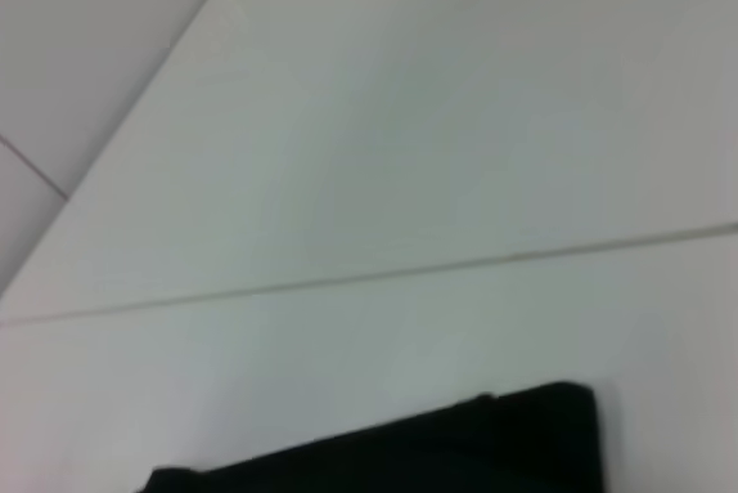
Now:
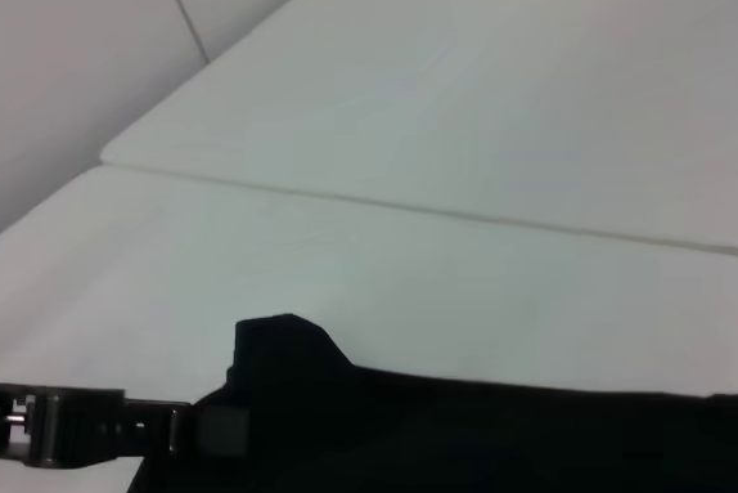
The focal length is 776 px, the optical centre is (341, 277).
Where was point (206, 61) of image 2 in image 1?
[64, 195]
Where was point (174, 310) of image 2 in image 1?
[76, 445]
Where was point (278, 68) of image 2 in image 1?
[125, 188]
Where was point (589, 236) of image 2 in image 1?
[375, 278]
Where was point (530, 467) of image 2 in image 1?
out of view
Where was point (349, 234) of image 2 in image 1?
[202, 331]
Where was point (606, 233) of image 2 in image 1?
[387, 272]
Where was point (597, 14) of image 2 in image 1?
[361, 71]
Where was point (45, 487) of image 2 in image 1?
out of view
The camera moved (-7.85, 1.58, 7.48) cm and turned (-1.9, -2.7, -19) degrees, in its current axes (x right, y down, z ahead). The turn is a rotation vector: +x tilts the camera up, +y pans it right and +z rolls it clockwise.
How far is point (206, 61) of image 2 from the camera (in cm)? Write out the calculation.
Match in image 1: (64, 195)
Lens distortion: small
With the camera's turn undone = (64, 195) rotated by (1.9, 2.7, 19) degrees = (148, 92)
Disparity in x = 148 - 206 = -58 px
Pixels from centre = 148 - 341 = -193 px
Depth = (focal length * move right - pixels from centre * move ahead) / disparity = (776 * (-7.85) - (-193) * 7.48) / (-58) = (-6091.6 - (-1443.64)) / (-58) = -4647.96 / (-58) = 80.1 cm
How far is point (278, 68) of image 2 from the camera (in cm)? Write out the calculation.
Match in image 1: (125, 188)
Lens distortion: small
With the camera's turn undone = (125, 188) rotated by (1.9, 2.7, 19) degrees = (207, 104)
Disparity in x = 207 - 278 = -71 px
Pixels from centre = 207 - 341 = -134 px
Depth = (focal length * move right - pixels from centre * move ahead) / disparity = (776 * (-7.85) - (-134) * 7.48) / (-71) = (-6091.6 - (-1002.32)) / (-71) = -5089.28 / (-71) = 71.7 cm
